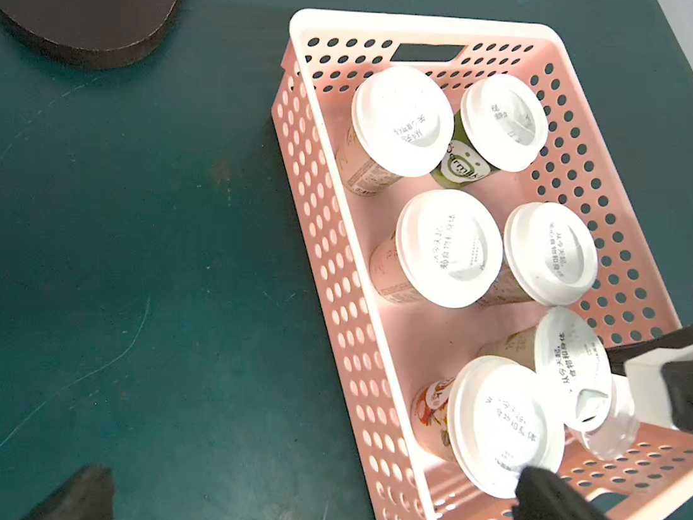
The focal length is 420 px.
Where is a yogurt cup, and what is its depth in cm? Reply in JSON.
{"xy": [438, 260], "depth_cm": 26.1}
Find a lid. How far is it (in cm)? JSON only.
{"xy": [506, 126], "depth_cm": 31.7}
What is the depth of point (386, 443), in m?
0.243
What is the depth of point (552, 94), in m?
0.366
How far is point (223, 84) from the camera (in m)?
0.324
